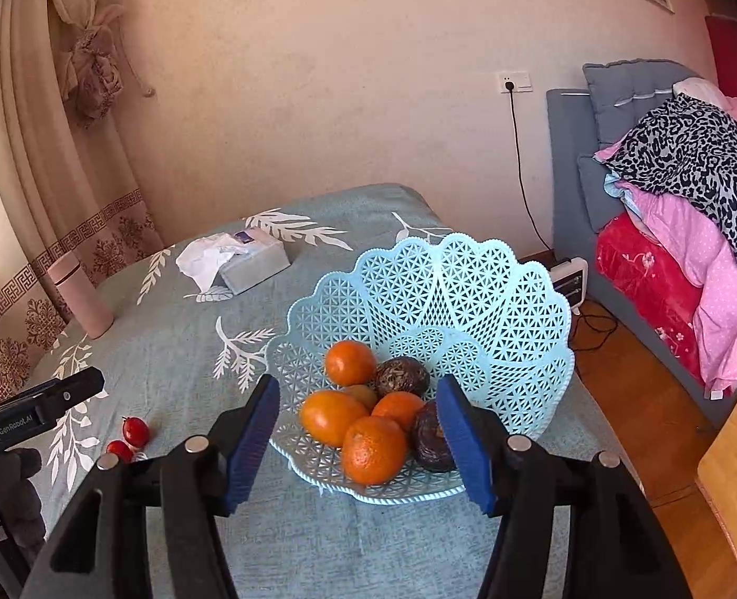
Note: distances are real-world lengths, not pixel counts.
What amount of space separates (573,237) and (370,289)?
1.39 meters

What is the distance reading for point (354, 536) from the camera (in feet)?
0.51

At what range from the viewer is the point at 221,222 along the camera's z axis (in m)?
1.14

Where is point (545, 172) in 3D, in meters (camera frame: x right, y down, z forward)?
(0.828, -0.586, 1.254)

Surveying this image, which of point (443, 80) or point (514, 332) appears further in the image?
point (443, 80)

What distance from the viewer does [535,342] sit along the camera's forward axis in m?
0.20

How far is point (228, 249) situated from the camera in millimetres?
403

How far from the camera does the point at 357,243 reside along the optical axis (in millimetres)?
457

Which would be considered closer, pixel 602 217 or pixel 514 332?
pixel 514 332

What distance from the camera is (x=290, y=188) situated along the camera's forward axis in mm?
1130

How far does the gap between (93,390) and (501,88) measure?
1470 mm

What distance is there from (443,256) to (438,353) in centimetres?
8.5

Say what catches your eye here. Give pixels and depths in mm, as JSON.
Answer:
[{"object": "basket", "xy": [511, 292], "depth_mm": 231}]

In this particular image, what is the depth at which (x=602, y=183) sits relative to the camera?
991mm

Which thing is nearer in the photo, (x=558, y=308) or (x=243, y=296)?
(x=558, y=308)

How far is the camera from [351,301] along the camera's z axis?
29.4 cm

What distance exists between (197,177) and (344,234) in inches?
34.71

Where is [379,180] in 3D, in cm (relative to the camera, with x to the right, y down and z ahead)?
(4.6, -45.3, 117.7)
